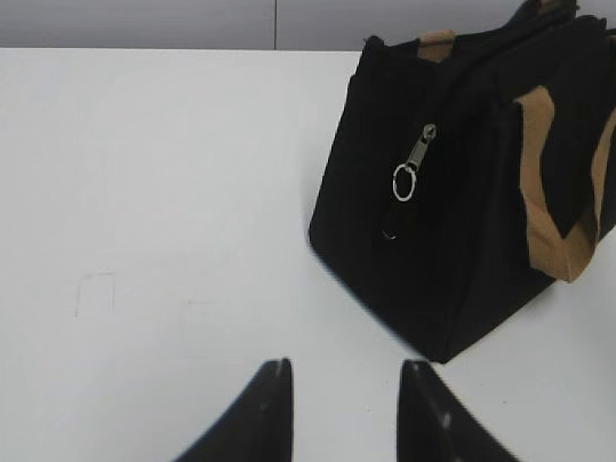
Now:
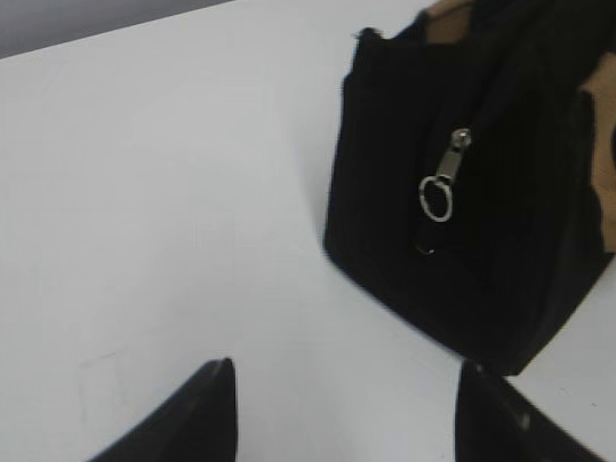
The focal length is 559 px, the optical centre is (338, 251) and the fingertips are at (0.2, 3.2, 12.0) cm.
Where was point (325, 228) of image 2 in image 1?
[313, 211]
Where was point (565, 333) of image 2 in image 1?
[492, 340]
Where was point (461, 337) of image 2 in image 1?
[404, 320]
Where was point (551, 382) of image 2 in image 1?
[472, 375]
